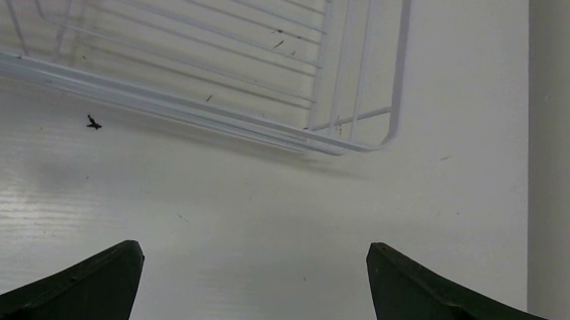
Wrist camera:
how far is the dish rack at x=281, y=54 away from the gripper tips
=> 8.9 in
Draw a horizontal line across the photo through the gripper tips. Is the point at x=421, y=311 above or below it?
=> below
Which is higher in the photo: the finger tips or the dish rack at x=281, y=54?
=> the dish rack at x=281, y=54
